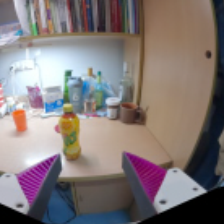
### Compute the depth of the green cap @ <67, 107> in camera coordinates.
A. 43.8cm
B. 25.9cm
A.

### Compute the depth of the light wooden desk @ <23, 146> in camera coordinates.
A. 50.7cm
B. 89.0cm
A.

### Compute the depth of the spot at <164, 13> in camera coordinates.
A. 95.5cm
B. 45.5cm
B.

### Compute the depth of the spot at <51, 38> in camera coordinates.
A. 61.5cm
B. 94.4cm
A.

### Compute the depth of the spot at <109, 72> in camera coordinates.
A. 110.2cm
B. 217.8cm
A.

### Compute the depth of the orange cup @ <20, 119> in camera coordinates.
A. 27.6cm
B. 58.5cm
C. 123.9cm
B.

